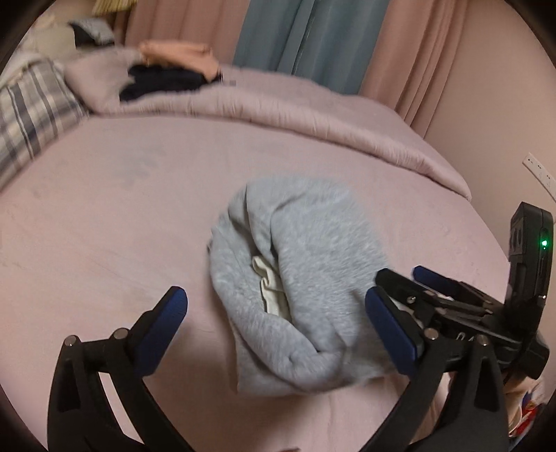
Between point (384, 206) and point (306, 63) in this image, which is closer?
point (384, 206)

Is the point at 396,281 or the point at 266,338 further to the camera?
the point at 396,281

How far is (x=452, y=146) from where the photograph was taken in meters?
1.077

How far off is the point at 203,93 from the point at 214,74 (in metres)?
0.083

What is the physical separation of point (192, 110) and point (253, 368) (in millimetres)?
616

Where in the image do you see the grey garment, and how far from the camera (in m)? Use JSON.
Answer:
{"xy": [306, 250], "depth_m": 0.185}

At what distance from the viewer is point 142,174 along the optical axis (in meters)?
0.305

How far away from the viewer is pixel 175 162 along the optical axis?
1.143 feet

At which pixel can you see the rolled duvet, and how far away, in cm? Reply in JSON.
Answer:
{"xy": [313, 115], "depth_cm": 54.3}

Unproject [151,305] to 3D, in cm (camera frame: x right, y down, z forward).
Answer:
(-12.8, 7.8, 17.6)

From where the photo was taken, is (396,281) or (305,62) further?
(305,62)

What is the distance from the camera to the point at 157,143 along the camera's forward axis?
38.3 centimetres

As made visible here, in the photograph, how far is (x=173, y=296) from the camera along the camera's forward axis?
0.099 m

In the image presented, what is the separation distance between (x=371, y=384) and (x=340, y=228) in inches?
6.84

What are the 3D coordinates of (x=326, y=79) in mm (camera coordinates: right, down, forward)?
(296, -927, 1076)

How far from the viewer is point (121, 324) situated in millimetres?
151

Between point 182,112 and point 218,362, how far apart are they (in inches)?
23.93

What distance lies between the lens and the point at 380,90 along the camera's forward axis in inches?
43.46

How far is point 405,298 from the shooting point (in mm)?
141
